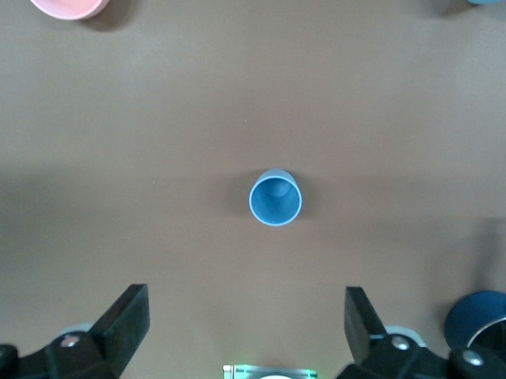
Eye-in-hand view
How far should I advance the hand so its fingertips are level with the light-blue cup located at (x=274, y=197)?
About 42.6 cm.
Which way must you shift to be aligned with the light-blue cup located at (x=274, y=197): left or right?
Right.
